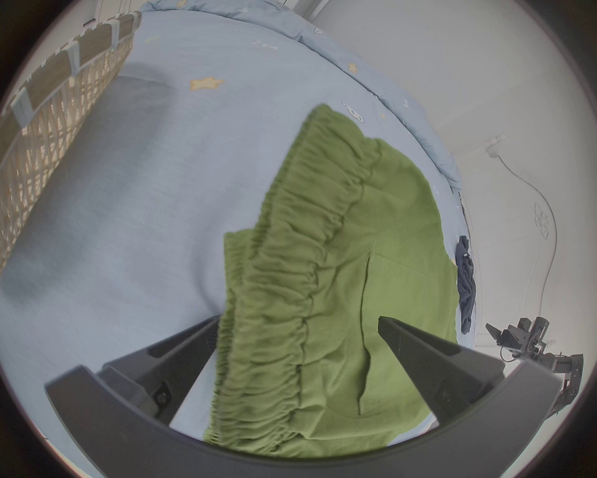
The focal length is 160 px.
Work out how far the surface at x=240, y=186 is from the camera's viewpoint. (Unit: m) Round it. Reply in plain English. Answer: Measured from the camera, the surface at x=240, y=186 is 0.10 meters away.
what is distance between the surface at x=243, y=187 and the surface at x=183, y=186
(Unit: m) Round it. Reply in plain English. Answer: distance from the surface at x=243, y=187 to the surface at x=183, y=186 is roughly 0.04 meters
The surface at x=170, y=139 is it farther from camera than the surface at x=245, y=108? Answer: no
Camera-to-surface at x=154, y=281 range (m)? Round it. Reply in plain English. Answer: The distance between the lens and the surface at x=154, y=281 is 0.06 meters.
